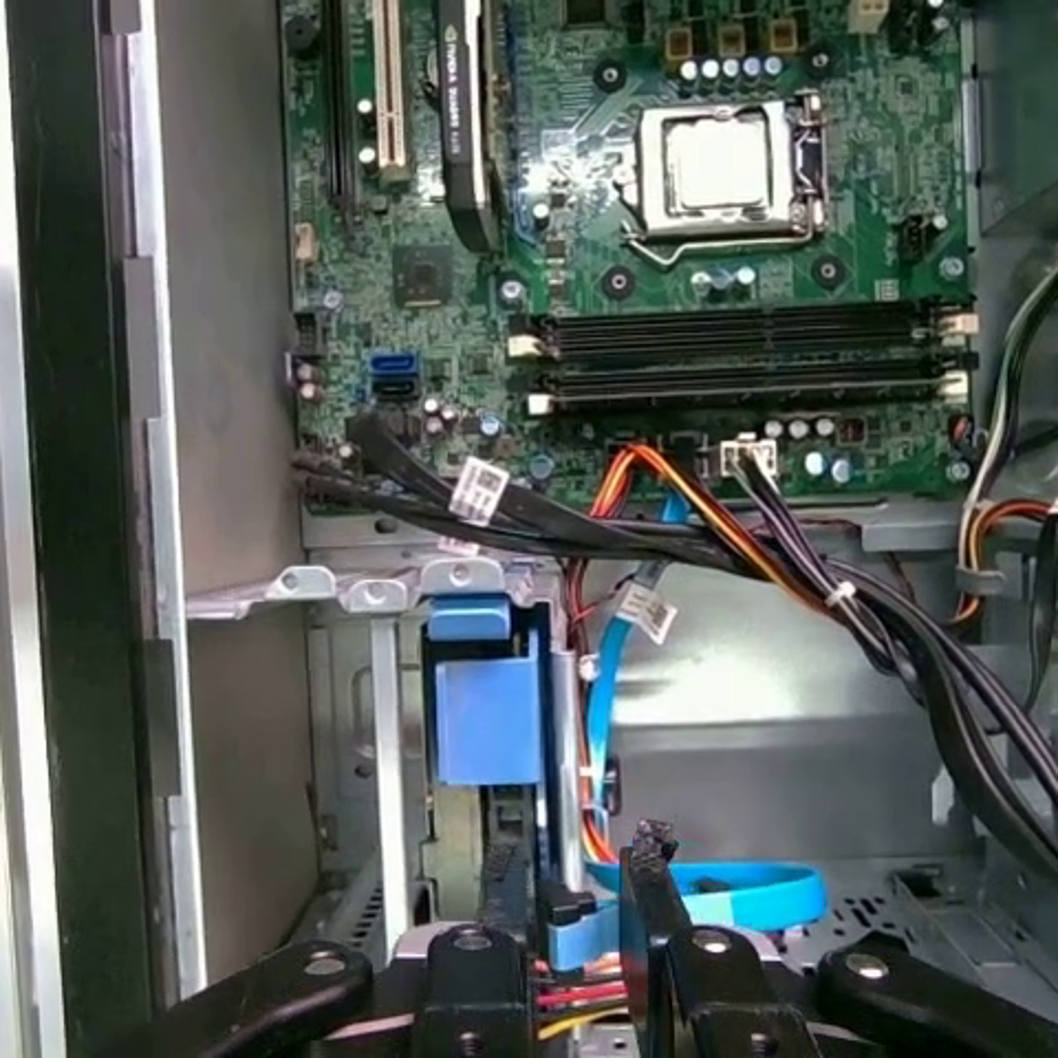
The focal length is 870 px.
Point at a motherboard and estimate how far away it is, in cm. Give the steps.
Position in the image: (594, 225)
Edge pixels: (289, 253), (968, 253)
Size in pixels = 968 - 289 = 679 px
Physical size ≈ 24.5 cm
Depth = focal length · physical size / size in pixels = 870 · 24.5 / 679 = 31.4 cm
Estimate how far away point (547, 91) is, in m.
0.315
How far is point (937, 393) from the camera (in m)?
0.297
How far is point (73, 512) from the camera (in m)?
0.167
